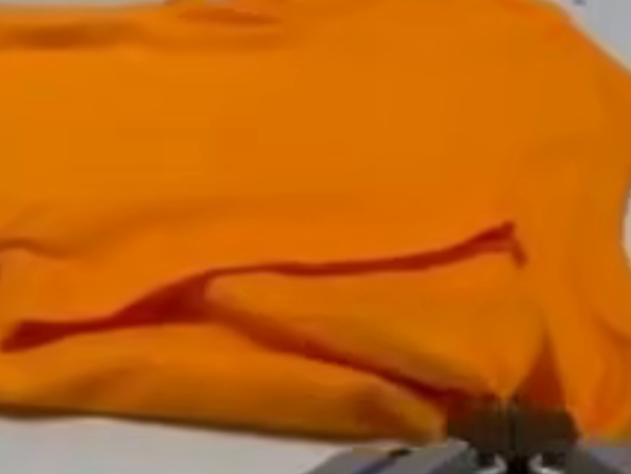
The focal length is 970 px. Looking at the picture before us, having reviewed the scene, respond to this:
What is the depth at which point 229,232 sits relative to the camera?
1.096 feet

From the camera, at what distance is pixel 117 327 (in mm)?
303

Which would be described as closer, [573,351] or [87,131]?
[573,351]

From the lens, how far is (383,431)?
251 millimetres

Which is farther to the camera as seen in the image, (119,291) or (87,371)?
(119,291)

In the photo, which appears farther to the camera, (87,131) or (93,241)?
(87,131)

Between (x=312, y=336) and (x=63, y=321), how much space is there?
8.0cm

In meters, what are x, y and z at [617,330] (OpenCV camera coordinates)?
(0.083, 0.026, 0.260)

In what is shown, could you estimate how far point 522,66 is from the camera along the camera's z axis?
0.41 m

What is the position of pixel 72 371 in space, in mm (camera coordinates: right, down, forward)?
(-66, 37, 284)

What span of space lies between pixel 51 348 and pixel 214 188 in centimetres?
8.9

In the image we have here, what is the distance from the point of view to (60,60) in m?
0.50

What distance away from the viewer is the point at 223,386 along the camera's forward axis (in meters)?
0.27

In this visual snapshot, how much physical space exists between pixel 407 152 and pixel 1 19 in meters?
0.27

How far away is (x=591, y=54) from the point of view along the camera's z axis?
1.345 feet

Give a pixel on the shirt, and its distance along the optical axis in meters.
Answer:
(96, 146), 0.410 meters

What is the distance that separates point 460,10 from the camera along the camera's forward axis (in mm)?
480

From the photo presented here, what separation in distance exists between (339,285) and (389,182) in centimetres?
6.5
